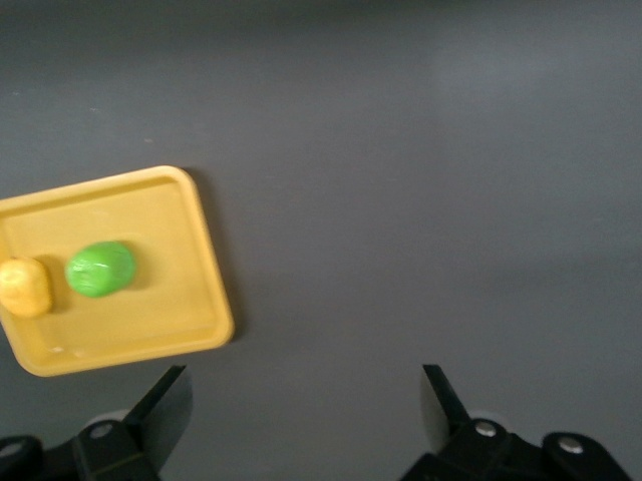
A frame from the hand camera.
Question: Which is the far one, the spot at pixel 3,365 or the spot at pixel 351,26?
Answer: The spot at pixel 3,365

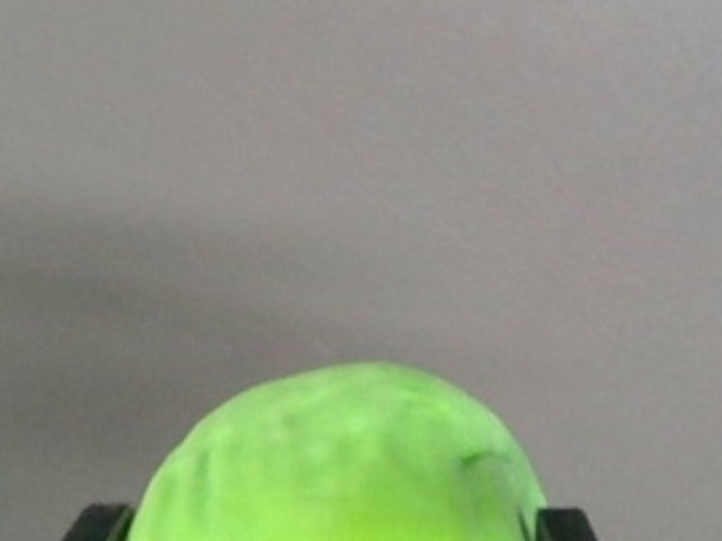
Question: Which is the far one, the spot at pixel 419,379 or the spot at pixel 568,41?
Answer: The spot at pixel 568,41

